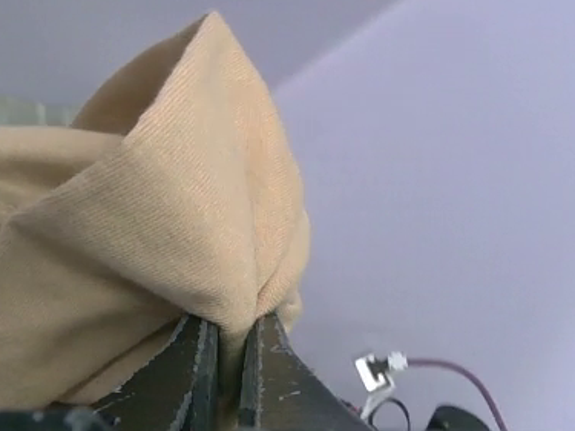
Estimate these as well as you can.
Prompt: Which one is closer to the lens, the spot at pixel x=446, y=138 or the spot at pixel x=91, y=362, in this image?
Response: spot at pixel x=91, y=362

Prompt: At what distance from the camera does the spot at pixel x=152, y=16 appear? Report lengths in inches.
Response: 29.9

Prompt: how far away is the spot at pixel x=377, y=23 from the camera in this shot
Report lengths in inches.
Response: 37.4

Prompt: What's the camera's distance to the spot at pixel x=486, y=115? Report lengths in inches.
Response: 33.6

